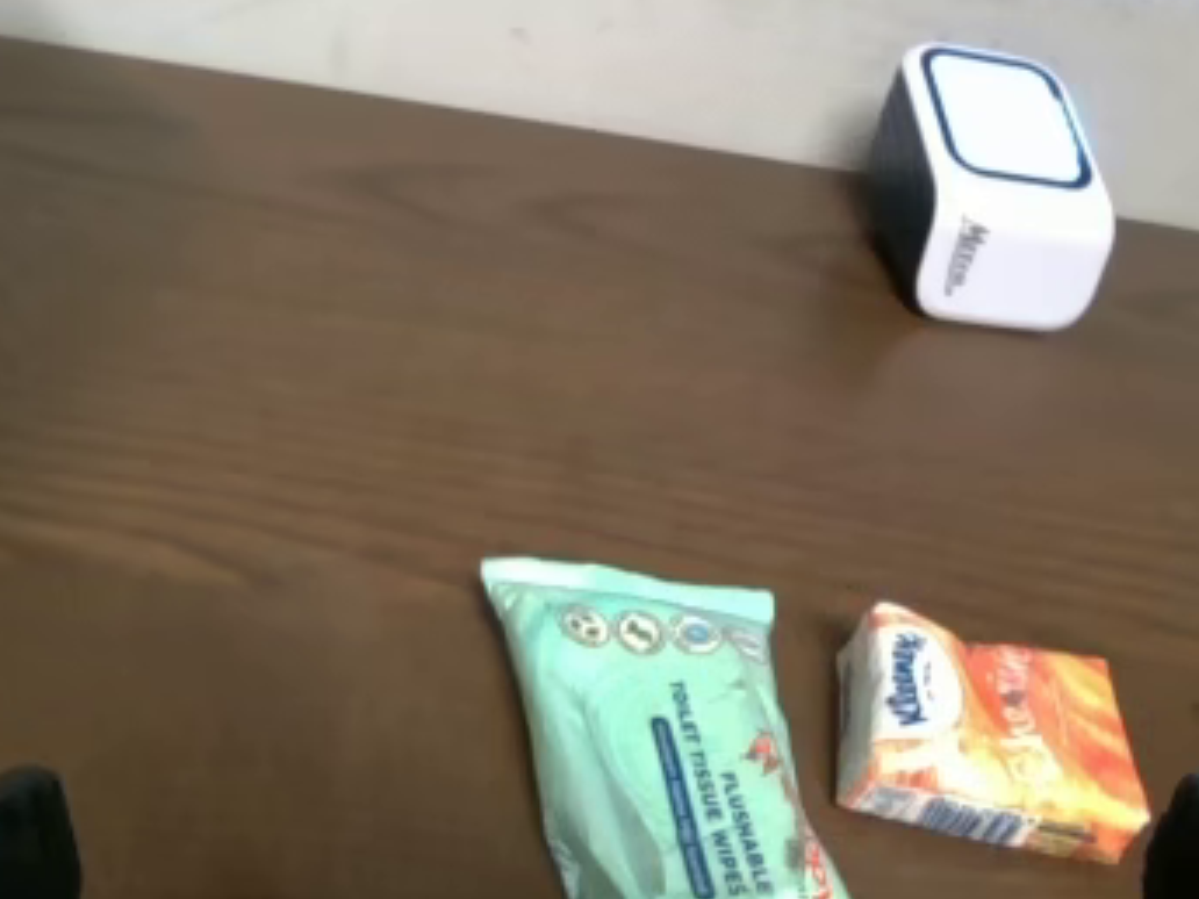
Along whichever side is longest, how long is the orange packet, in cm?
=> 7.6
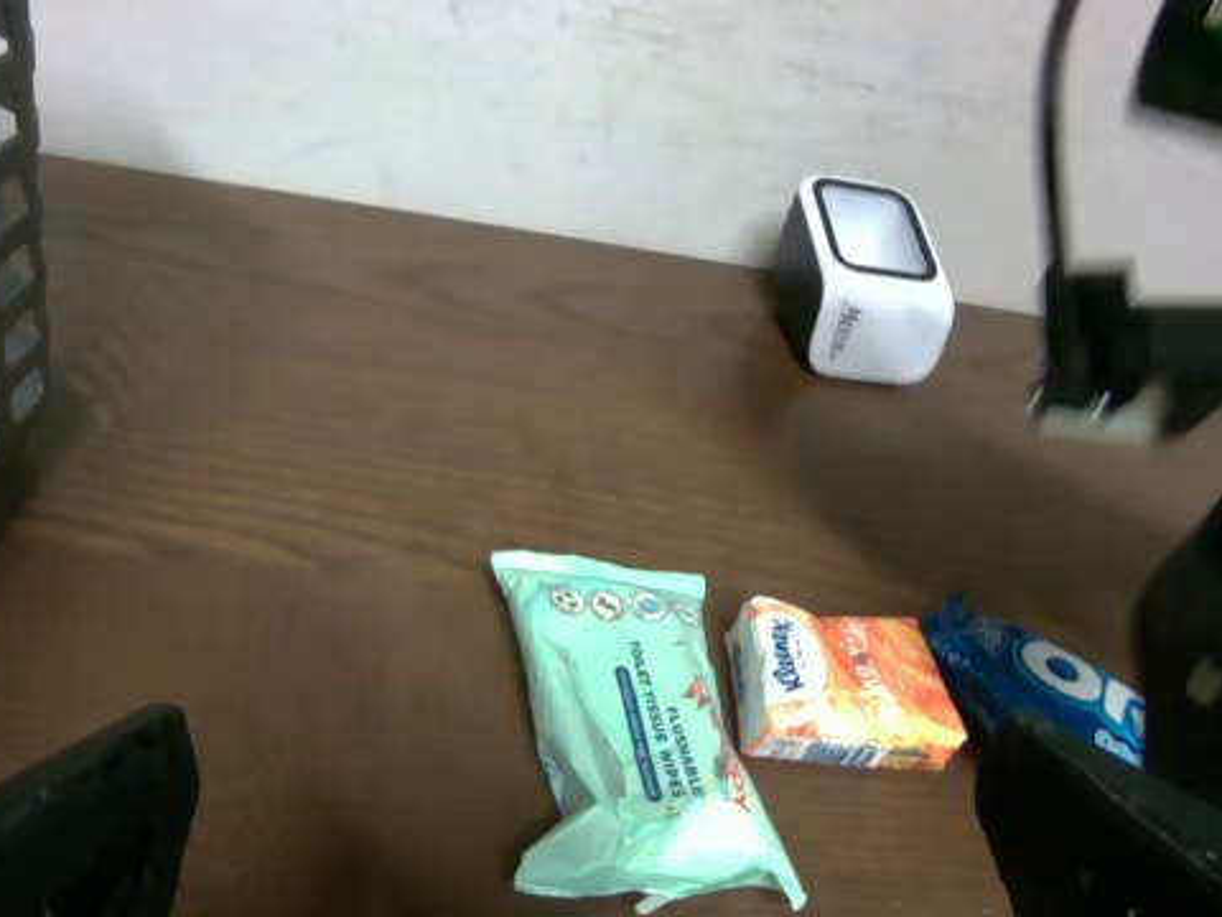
Along whichever side is longest, how long is the small orange-white packet at <843, 701>, in cm?
=> 7.3
